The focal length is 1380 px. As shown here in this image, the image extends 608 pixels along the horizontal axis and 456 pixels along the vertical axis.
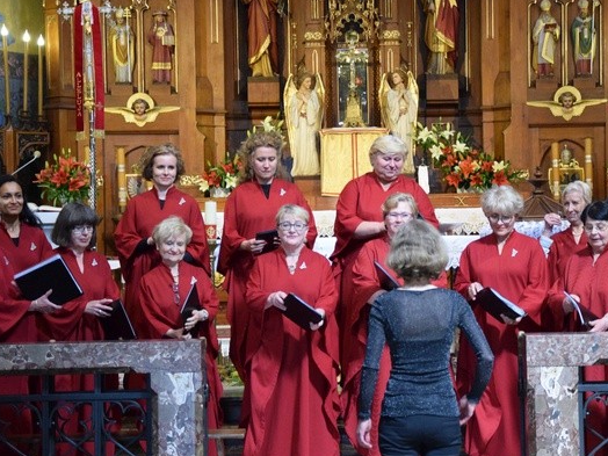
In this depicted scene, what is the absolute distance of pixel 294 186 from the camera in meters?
7.26

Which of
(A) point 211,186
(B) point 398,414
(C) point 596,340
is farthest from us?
(A) point 211,186

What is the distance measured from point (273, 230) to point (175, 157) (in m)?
0.70

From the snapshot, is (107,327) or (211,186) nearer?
(107,327)

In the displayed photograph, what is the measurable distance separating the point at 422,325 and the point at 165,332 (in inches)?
86.2

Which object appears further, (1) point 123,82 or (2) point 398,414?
(1) point 123,82

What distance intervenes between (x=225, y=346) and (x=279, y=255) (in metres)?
2.93

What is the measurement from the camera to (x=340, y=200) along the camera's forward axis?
22.9 feet

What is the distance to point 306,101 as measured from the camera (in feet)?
38.5

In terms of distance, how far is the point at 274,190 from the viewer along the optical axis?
7201 millimetres

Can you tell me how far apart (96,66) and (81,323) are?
1896mm

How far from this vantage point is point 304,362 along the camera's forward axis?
21.8ft

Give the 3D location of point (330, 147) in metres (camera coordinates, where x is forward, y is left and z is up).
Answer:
(11.01, -0.21, 0.64)

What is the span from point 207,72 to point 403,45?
5.79ft

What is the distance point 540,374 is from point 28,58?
7.49 meters

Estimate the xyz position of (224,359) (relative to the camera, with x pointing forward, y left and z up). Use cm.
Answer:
(906, 52, -86)

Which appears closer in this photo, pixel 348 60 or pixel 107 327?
pixel 107 327

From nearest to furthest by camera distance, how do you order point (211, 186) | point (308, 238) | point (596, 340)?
point (596, 340), point (308, 238), point (211, 186)

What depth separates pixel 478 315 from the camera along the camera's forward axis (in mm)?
6658

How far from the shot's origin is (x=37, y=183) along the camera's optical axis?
11229 millimetres

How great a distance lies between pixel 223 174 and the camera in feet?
36.4

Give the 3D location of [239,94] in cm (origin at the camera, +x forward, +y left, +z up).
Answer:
(1255, 58, 121)

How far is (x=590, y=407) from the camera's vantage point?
6.35 metres
